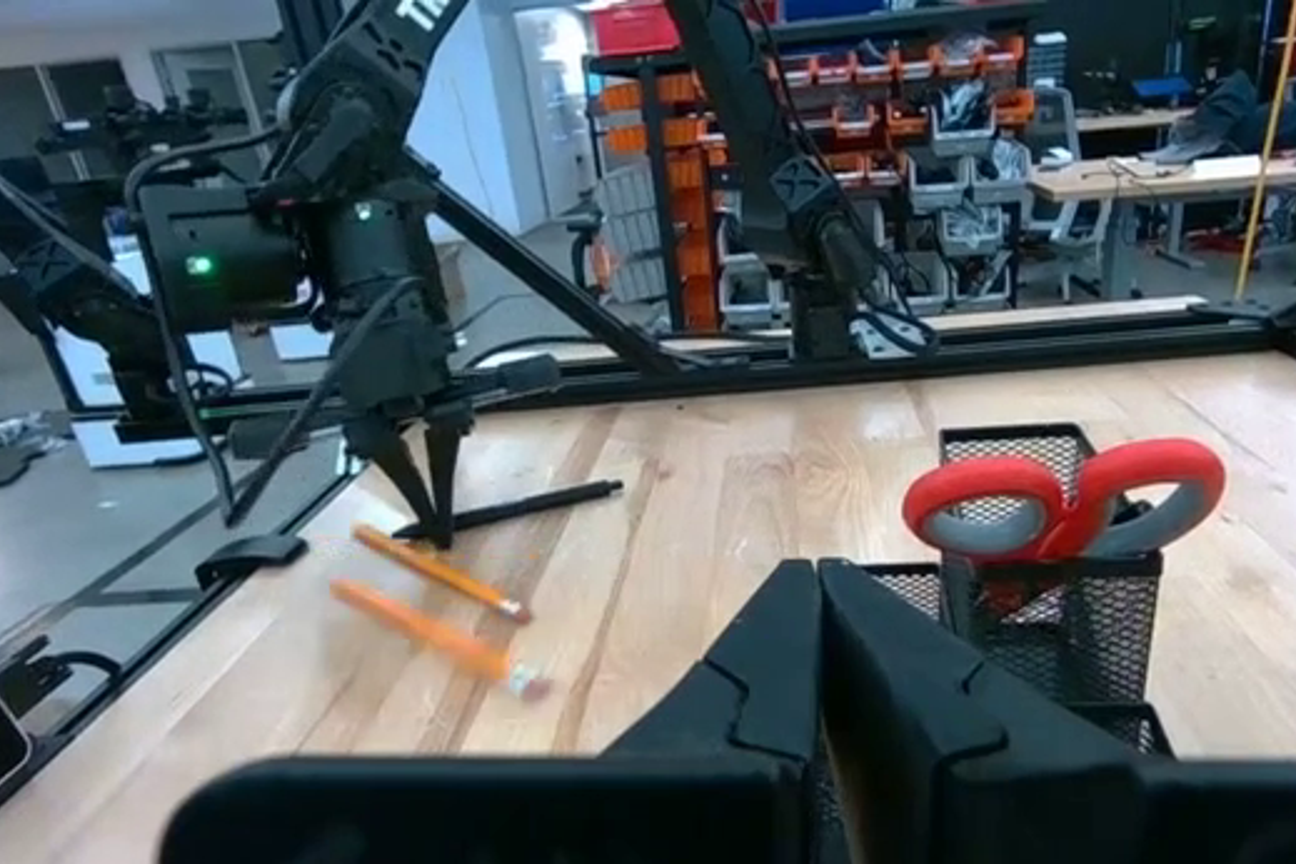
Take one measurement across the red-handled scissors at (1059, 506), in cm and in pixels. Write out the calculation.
Actual size ≈ 7.2 cm
Edge pixels: (908, 523), (1223, 488)
Size in pixels = √((1223 - 908)² + (523 - 488)²) = 317 px
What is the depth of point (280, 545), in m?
0.496
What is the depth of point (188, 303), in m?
0.423
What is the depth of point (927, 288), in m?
2.294
